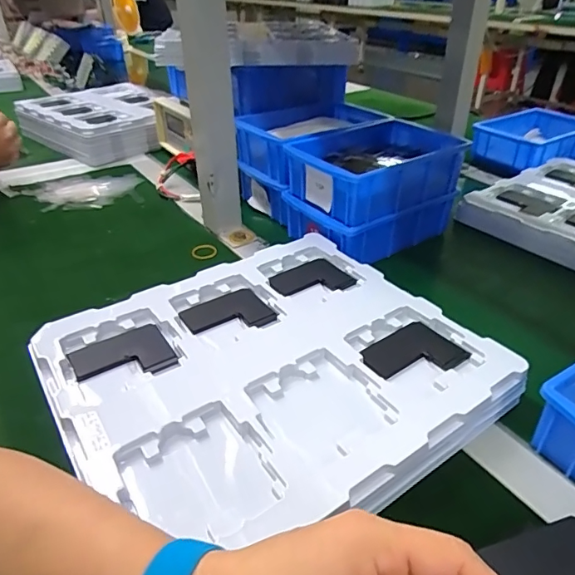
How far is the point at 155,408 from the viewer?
341mm

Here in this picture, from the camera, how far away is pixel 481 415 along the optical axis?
348 mm

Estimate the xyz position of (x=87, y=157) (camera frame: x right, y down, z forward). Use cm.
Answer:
(-37.0, -24.1, 86.5)

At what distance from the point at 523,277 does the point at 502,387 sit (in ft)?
0.993

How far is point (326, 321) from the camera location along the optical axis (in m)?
0.427

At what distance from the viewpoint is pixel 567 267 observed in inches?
22.40

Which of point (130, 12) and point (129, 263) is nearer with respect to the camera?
point (129, 263)

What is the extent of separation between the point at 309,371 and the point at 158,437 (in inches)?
5.02

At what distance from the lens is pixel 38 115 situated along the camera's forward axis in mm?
922

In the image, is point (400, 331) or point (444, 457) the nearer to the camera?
point (444, 457)

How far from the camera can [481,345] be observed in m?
0.398

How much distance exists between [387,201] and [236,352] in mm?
256

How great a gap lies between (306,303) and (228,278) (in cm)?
8.9

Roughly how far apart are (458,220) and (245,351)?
418mm

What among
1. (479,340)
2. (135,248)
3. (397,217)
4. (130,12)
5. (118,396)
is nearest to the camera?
(118,396)

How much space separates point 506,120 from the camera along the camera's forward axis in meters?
0.913

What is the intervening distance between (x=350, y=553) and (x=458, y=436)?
19.4 cm

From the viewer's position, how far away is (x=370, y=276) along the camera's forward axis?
19.29 inches

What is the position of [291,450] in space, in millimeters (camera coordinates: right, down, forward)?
(3, 110, 316)

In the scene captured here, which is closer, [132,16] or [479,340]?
[479,340]

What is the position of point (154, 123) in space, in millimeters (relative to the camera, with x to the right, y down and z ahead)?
(-251, -311, 886)

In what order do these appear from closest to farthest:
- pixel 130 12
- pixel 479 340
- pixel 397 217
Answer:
pixel 479 340
pixel 397 217
pixel 130 12

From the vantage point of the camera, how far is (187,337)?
41.4cm
